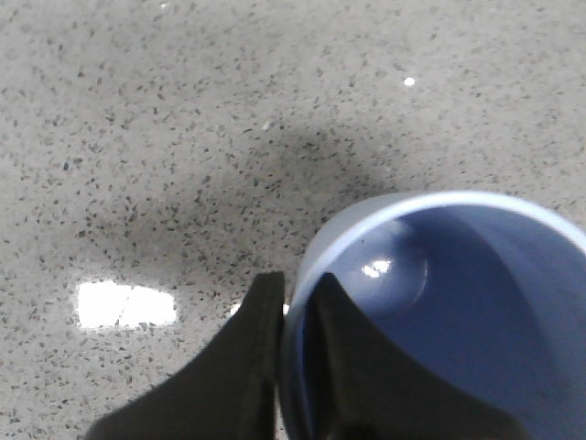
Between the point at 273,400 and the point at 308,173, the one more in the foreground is the point at 273,400.
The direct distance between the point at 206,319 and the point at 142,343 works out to 28 mm.
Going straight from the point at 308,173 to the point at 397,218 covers 45 mm.
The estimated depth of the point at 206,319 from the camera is 197 mm.
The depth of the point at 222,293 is 198 mm.
